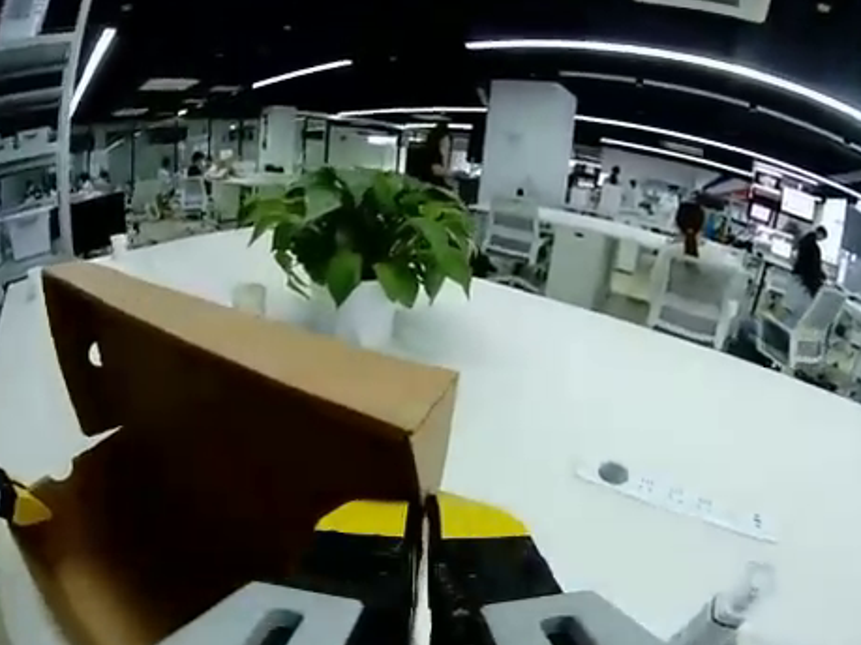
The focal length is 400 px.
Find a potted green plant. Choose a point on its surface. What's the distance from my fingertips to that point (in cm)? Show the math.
Where the fingertips would meet: pixel (456, 471), depth ~ 12.8 cm
Potted green plant: pixel (376, 239), depth ~ 56.6 cm
Forward = object depth - fingertip depth = 56.6 - 12.8 = 43.8 cm
Right of the fingertips ~ -7.9 cm
Down from the fingertips ~ -15.8 cm
Total distance = sqrt(forward**2 + right**2 + down**2) = sqrt(43.8**2 + (-7.9)**2 + (-15.8)**2) = 47.2 cm
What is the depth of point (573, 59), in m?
3.96
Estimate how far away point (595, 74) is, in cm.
413.5
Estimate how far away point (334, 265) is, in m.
0.50
